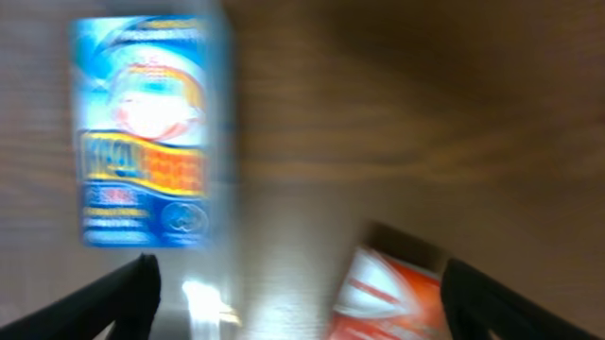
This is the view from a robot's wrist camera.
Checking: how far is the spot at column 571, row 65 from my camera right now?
Around 24.2 cm.

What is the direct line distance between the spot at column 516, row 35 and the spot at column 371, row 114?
Roughly 13.0 cm in a straight line.

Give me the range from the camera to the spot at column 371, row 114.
Its depth is about 25.0 cm.

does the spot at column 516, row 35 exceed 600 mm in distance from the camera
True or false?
false

